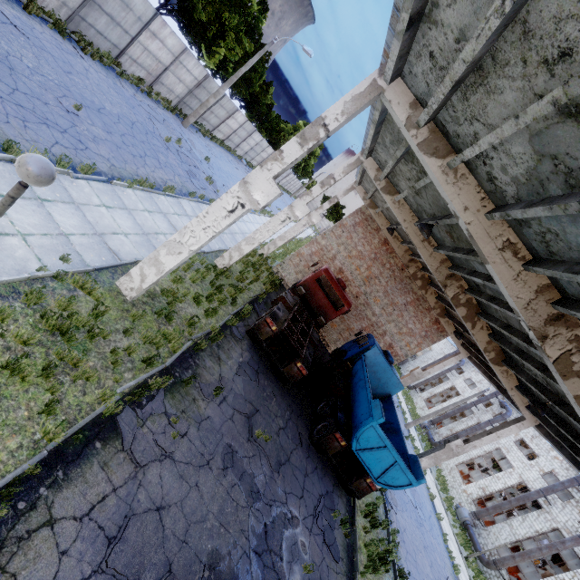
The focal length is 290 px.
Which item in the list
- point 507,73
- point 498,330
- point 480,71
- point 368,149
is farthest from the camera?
point 498,330

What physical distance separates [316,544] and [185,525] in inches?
198

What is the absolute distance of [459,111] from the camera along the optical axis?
15.6 ft

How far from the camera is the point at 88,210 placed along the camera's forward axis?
8.21 m

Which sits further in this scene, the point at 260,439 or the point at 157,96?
the point at 157,96

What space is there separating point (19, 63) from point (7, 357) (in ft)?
33.8

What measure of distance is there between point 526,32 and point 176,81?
23304mm

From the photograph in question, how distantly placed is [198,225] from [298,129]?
4876 cm

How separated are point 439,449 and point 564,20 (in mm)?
15063

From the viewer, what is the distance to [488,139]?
13.5 ft

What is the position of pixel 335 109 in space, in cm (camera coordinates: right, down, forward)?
(93, -367, 589)

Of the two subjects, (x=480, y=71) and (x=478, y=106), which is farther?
(x=478, y=106)

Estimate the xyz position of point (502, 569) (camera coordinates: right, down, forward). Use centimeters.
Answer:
(1681, 2211, 2294)

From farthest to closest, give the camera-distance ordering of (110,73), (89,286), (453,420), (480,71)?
(453,420), (110,73), (89,286), (480,71)

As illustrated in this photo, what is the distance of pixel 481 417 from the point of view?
36.6 metres

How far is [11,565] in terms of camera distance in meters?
3.59

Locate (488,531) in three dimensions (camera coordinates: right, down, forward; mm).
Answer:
(17609, 21380, 25672)

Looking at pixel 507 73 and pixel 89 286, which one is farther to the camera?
pixel 89 286

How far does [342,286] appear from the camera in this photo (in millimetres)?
16891

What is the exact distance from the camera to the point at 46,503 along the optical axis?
417 cm

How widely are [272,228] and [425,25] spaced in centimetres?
897

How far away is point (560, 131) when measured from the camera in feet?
11.1

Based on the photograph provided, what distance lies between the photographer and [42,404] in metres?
4.77
